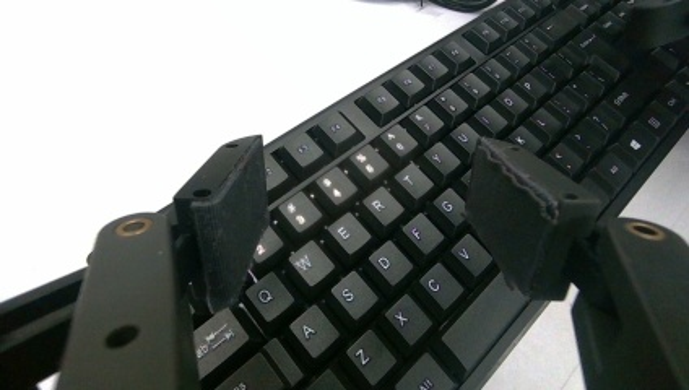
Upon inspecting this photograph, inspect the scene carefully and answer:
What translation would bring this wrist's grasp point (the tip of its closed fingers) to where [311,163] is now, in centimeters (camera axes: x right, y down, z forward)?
(-1.9, -0.9, 4.1)

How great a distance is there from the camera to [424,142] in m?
0.164

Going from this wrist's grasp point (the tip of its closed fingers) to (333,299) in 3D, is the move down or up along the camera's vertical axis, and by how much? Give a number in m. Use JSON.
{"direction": "down", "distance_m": 0.042}

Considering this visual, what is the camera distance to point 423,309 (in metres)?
0.132

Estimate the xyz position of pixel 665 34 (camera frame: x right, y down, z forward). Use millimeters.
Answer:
(143, -72, 157)

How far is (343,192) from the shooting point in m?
0.145

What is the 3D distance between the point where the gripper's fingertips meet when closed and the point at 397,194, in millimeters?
48

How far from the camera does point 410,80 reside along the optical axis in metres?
0.177

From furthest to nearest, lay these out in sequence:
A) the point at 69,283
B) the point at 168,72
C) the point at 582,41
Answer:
1. the point at 582,41
2. the point at 168,72
3. the point at 69,283

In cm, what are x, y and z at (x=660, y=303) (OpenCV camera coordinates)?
(4.8, 1.6, 5.3)

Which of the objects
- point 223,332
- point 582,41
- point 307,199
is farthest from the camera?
point 582,41

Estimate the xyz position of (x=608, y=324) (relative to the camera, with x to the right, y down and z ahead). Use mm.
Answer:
(46, 22, 60)

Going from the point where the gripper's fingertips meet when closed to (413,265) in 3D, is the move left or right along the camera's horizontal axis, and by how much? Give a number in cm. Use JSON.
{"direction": "right", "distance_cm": 2.2}

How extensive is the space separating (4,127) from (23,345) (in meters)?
0.156

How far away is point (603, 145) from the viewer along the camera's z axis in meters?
0.181

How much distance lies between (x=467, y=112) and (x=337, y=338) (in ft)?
0.407

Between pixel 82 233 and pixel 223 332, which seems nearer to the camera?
pixel 223 332

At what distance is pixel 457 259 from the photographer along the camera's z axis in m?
0.140

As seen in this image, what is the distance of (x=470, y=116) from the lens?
0.179 metres

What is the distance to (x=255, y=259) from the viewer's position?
0.129 metres

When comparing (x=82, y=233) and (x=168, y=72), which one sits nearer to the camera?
(x=82, y=233)

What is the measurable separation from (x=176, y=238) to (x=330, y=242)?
67 millimetres

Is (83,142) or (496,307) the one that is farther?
(83,142)

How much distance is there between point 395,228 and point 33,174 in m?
0.160

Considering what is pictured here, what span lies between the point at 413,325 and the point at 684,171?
196mm

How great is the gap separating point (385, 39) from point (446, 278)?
157 mm

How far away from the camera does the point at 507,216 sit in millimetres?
86
